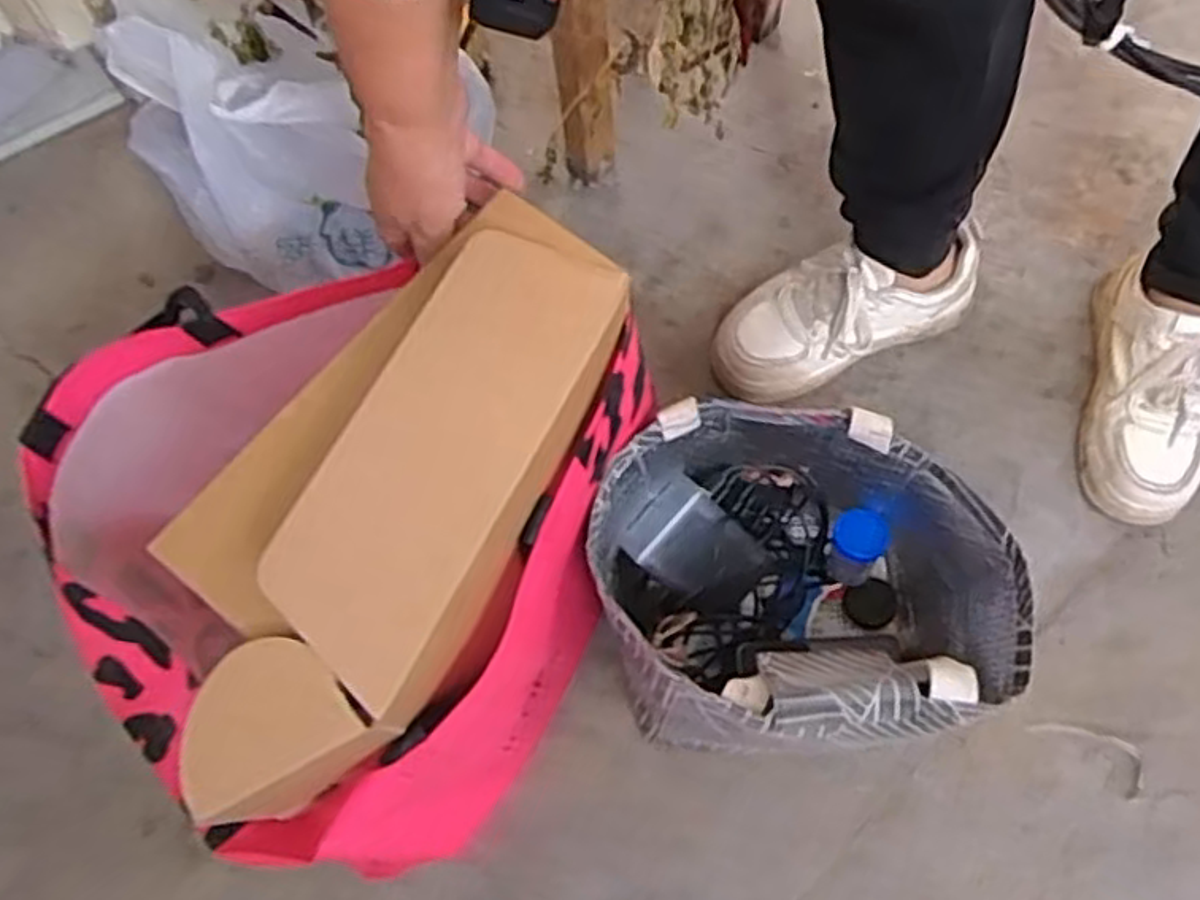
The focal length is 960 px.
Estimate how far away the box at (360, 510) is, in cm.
46.5
